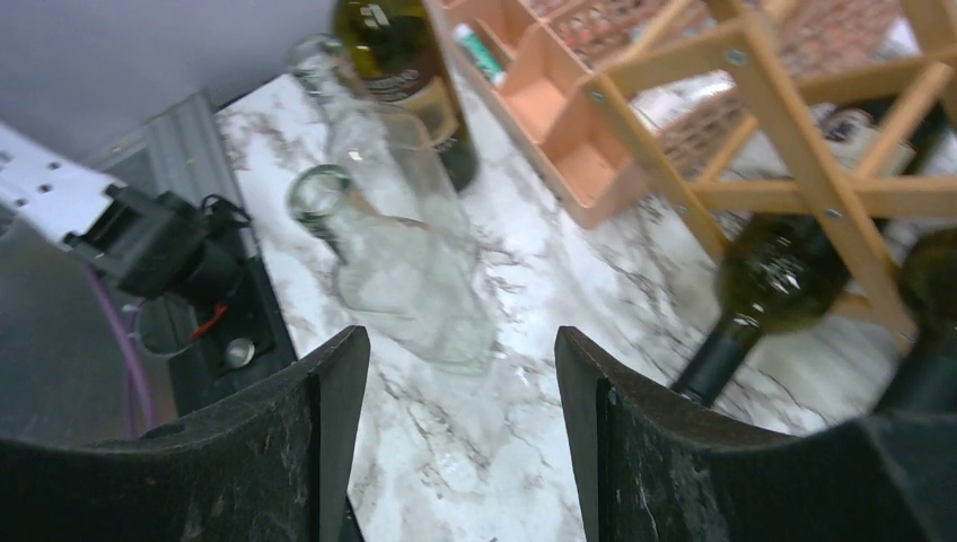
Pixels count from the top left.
1. If the wine bottle located at [384, 28] is pushed straight away from the dark bottle located at [922, 390], which way does the wine bottle located at [384, 28] slide in the image, left or right?
Left
2. Is it false that the wooden wine rack located at [828, 192] sits right of the photo's centre?
No
3. Told to pick the object farther right in the photo, which should the robot choose: the wine bottle located at [384, 28] or the dark bottle located at [922, 390]?
The dark bottle
4. If the centre marker had to be moved to sit on the wooden wine rack located at [828, 192], should the marker go right or left?
Right
